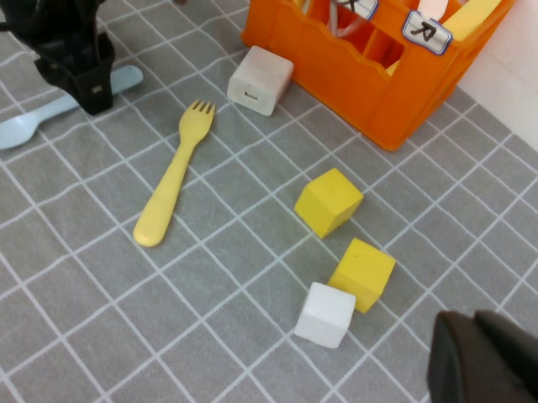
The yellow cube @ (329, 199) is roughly 49 mm across.
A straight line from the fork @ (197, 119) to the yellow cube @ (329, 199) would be 143 mm long.
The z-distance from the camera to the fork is 454 mm.
